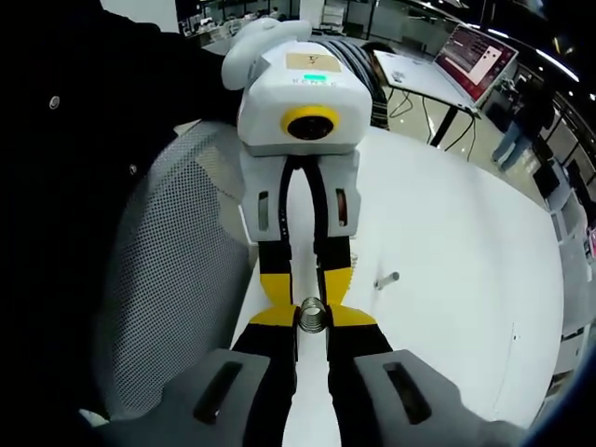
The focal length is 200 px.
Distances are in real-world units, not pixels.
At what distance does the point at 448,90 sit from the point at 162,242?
68.8 cm

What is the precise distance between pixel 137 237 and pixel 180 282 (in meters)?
0.08

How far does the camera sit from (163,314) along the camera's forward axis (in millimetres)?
167

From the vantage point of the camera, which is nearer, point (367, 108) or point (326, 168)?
point (367, 108)

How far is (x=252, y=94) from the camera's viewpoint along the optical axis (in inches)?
2.59

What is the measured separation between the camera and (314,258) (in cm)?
28.7

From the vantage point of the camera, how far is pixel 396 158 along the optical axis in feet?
1.30

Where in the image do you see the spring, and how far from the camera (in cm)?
(313, 315), 10.8 cm

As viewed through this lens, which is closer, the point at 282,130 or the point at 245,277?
the point at 282,130

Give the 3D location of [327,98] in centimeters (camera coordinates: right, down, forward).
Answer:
(0.9, -4.9, 6.7)

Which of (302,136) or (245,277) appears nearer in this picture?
(302,136)

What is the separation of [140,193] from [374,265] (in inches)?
12.55

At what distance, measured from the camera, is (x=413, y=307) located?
0.25 metres

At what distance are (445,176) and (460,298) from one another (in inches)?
11.33

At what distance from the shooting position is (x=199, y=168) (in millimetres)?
209

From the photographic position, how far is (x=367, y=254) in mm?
290

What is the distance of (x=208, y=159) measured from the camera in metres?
0.22

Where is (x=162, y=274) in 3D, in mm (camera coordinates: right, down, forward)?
(-162, 60, 175)
